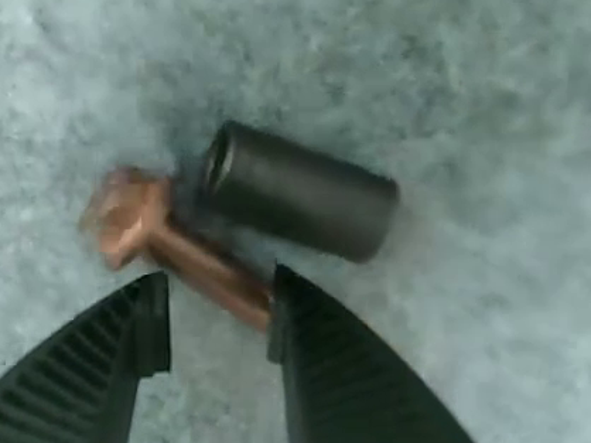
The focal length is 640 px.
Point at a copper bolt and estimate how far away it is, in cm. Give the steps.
Location: (129, 213)
Endpoints: (90, 202), (249, 269)
Size in the image = sqrt((249 - 90)**2 + (269 - 202)**2) = 173 px
Physical size ~ 3.5 cm
Depth = focal length * physical size / size in the image = 640 * 3.5 / 173 = 12.9 cm
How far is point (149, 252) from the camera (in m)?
0.120
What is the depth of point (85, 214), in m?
0.128
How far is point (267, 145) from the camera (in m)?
0.114
